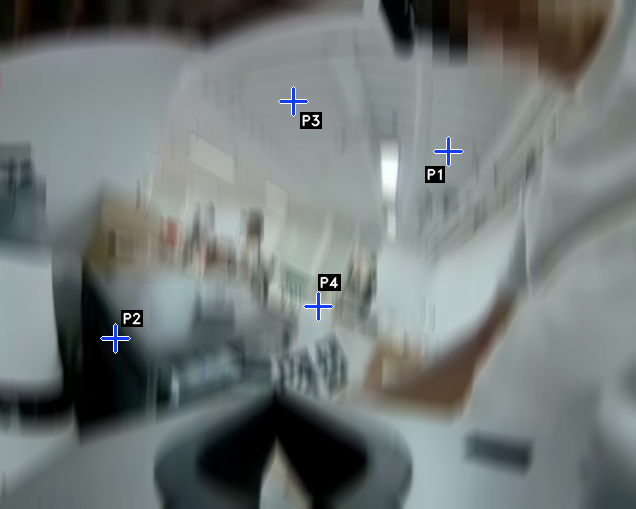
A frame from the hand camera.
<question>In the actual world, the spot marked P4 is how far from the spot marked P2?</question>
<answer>326 cm</answer>
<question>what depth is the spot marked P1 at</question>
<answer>208 cm</answer>
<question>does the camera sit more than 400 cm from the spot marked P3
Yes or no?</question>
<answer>no</answer>
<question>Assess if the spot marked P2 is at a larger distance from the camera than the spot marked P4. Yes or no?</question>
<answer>no</answer>
